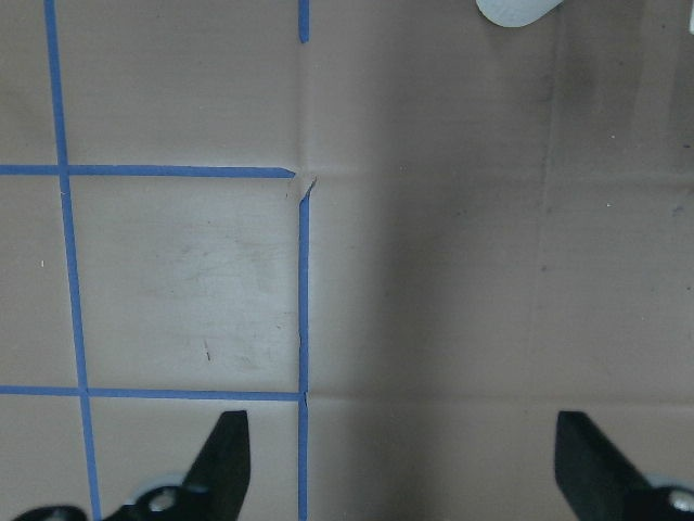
| distance from camera to the spot at pixel (573, 66) | 18.8 inches. |
| measured depth of the spot at pixel (468, 426) | 21.6 inches. |
| the spot at pixel (17, 403) depth (from camera) | 21.7 inches. |
